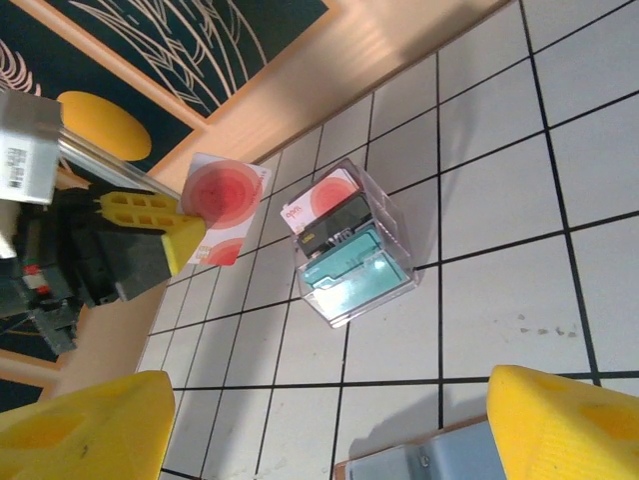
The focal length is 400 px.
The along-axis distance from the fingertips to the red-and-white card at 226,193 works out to 18 centimeters.
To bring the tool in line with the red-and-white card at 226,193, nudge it left.
